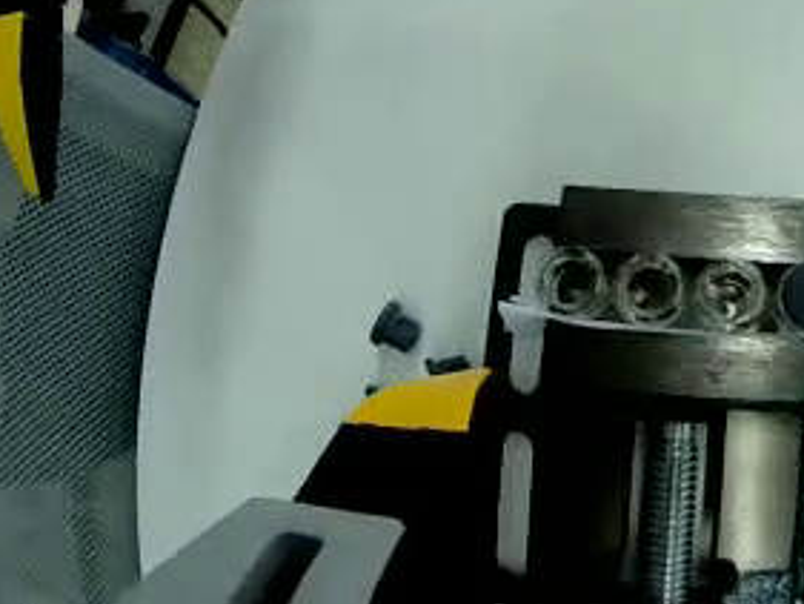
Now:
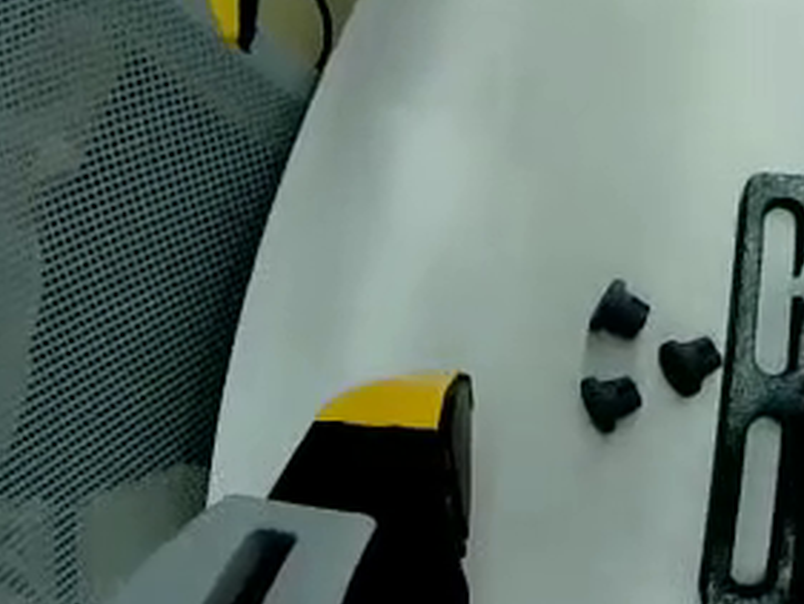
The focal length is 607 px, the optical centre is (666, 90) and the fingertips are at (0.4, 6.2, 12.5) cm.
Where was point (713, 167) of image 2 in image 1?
[485, 196]
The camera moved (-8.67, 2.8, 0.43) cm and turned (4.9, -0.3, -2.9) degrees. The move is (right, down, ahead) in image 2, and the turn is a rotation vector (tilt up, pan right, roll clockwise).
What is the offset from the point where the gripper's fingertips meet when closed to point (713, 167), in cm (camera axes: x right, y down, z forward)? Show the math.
Same point in image 1: (485, 196)
Lens distortion: small
Corrected for the turn = (485, 196) rotated by (-4.9, 0.3, 2.9) degrees = (479, 241)
Parallax in x = 479 - 713 = -234 px
Pixels from centre = 479 - 666 = -187 px
Depth = (focal length * move right - pixels from centre * move ahead) / parallax = (607 * (-8.67) - (-187) * 0.43) / (-234) = (-5262.69 - (-80.41)) / (-234) = -5182.28 / (-234) = 22.1 cm
Right of the camera = (x - centre x) * depth / focal length = (713 - 666) * 22.1 / 607 = 1.7 cm
Down from the camera = (y - centre y) * depth / focal length = (167 - 90) * 22.1 / 607 = 2.8 cm
Offset = (right, down, depth) - fingertips = (1.7, 2.8, 22.1) - (0.4, 6.2, 12.5) = (1.3, -3.4, 9.6) cm
If I closed now, would that point be between the fingertips? no
